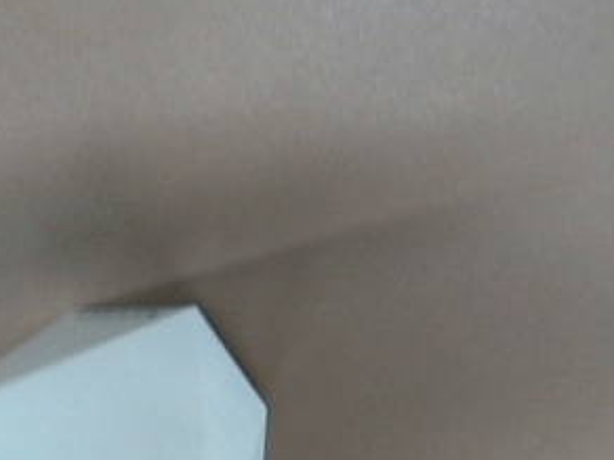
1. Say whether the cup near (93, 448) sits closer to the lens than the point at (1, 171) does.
yes
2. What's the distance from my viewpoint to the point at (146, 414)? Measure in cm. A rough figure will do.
around 15 cm
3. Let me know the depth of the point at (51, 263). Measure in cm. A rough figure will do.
around 19 cm
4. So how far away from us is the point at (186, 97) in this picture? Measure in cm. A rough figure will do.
around 19 cm
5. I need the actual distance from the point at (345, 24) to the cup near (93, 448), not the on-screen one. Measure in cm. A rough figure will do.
around 11 cm
